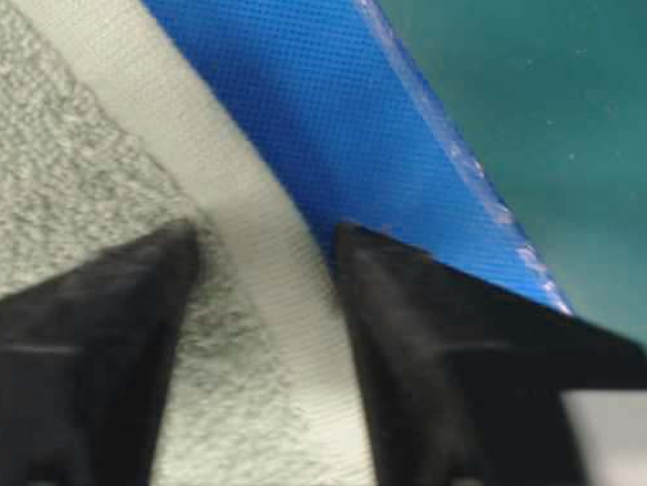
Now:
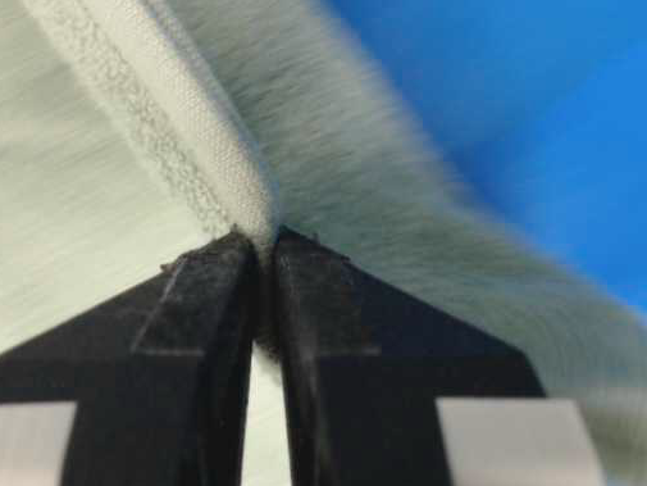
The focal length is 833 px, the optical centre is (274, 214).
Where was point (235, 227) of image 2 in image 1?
moved
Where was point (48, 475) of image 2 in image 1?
on the gripper
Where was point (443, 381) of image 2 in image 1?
on the gripper
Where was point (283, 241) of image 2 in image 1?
on the gripper
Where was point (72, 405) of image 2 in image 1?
on the gripper
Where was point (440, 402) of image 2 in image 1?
on the gripper
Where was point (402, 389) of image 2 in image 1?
on the gripper
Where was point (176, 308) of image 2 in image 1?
on the gripper
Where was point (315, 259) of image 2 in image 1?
on the gripper
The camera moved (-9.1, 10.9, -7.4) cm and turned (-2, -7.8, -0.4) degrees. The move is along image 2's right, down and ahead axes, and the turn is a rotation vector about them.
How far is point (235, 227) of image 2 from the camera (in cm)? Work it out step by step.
Same point in image 1: it moved, so can't triangulate
Estimated depth ≈ 14.4 cm
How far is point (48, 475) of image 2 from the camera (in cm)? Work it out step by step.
Same point in image 1: it moves with the camera, so can't triangulate
Estimated depth ≈ 7.7 cm
